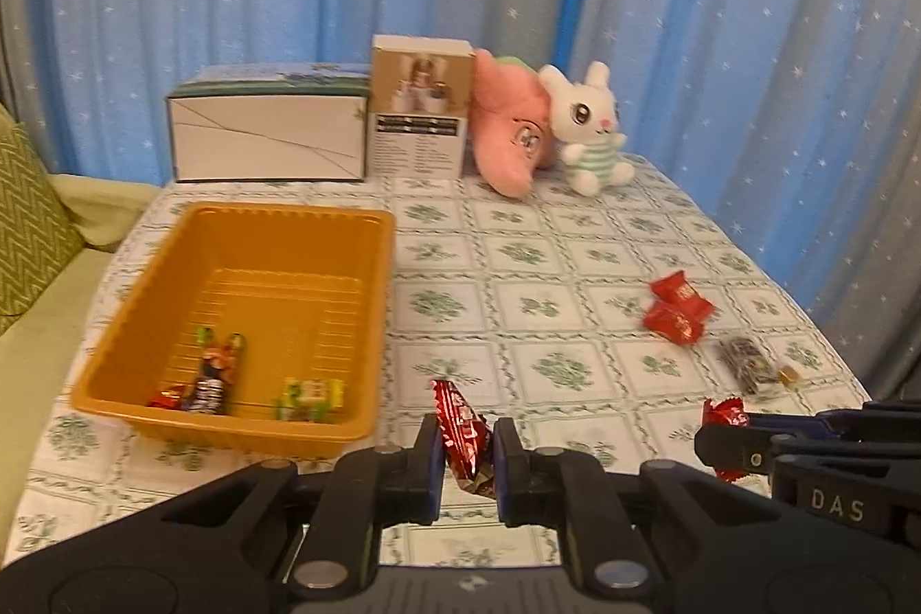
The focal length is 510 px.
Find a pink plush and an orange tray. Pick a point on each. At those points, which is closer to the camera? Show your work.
Pink plush: at (509, 112), depth: about 68.2 cm
Orange tray: at (296, 279), depth: about 49.0 cm
Depths: 49.0 < 68.2
Closer: orange tray
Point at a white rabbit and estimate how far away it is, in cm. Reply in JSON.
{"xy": [582, 108], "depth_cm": 65.8}
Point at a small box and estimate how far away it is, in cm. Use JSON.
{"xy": [422, 81], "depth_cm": 62.0}
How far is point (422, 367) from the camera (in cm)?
42.5
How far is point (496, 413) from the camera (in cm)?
39.5
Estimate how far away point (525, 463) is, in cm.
10.4
